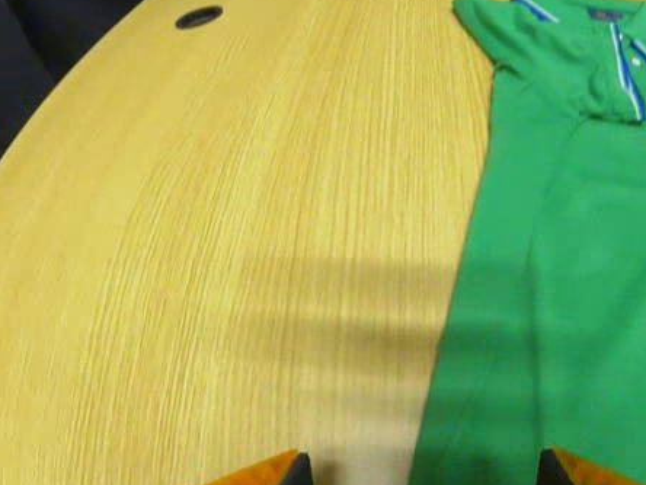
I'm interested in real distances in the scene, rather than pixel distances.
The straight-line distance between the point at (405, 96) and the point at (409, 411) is 234 mm.
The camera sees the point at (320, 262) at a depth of 235 mm.
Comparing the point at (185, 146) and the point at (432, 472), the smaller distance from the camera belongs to the point at (432, 472).
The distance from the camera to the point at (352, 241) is 239 mm.
